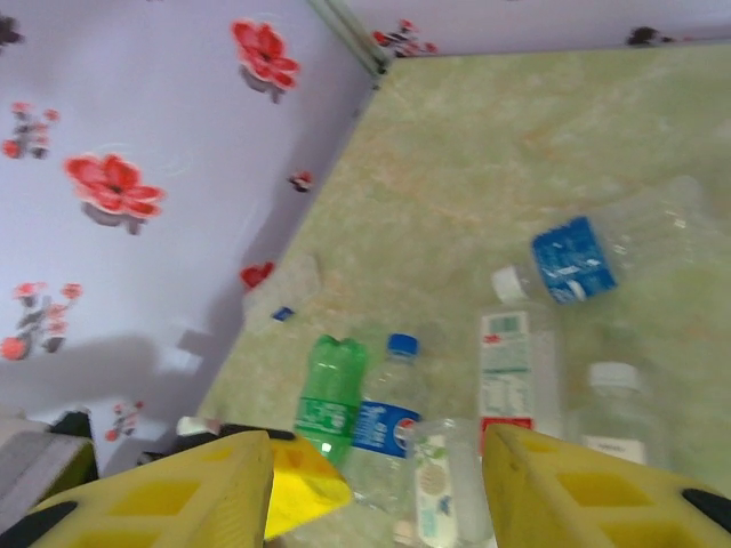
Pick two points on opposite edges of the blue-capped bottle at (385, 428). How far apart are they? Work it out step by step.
Physical size ≈ 15.9 cm
Edges: (367, 505), (409, 335)
Size in the image = √((409 - 367)² + (505 - 335)²) = 175 px
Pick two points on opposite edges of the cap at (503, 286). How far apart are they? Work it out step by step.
Physical size ≈ 2.3 cm
Edges: (494, 290), (520, 281)
Size in the image = √((520 - 494)² + (290 - 281)²) = 28 px
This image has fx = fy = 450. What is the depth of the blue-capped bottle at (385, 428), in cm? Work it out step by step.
Depth = focal length × physical size / size in the image = 450 × 15.9 / 175 = 40.9 cm
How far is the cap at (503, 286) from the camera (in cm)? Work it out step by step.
Depth = focal length × physical size / size in the image = 450 × 2.3 / 28 = 37.0 cm
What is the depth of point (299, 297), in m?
0.595
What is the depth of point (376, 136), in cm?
63.5
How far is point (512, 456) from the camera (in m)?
0.075
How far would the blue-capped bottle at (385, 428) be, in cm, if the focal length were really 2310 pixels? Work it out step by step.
Depth = focal length × physical size / size in the image = 2310 × 15.9 / 175 = 209.9 cm
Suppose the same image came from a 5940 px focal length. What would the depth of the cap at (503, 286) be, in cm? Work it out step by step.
Depth = focal length × physical size / size in the image = 5940 × 2.3 / 28 = 487.9 cm
